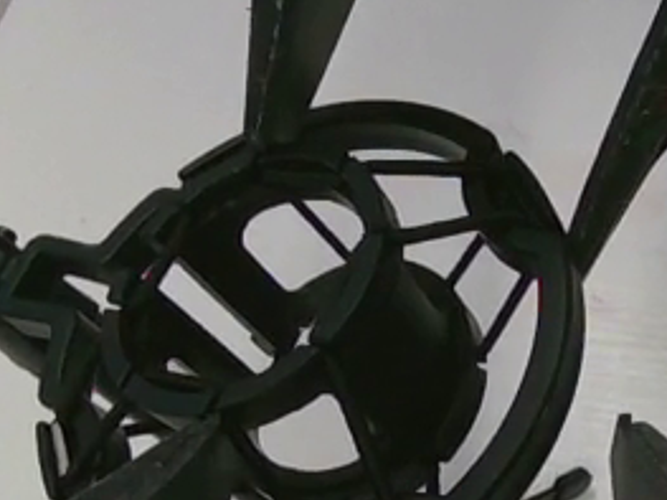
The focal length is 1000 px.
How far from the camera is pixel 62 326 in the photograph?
19.7cm

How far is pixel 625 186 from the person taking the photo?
5.97 inches

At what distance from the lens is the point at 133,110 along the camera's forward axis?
673 millimetres

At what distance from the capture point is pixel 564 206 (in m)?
0.536

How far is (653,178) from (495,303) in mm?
111

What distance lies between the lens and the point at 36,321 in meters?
0.201

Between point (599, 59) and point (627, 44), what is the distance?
0.062ft

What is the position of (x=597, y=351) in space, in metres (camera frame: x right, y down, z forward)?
(0.134, 0.051, 0.491)

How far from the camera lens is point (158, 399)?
17.8cm

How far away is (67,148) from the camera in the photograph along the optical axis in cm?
67.5

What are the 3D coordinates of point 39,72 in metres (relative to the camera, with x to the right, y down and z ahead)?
(-0.198, -0.119, 0.718)

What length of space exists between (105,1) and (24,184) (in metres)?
0.149

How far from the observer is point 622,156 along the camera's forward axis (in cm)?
14.9

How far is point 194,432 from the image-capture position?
143 mm

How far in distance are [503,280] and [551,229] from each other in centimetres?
36.0

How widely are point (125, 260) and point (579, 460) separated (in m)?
0.328

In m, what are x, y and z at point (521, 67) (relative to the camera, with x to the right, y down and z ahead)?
(0.112, -0.108, 0.590)
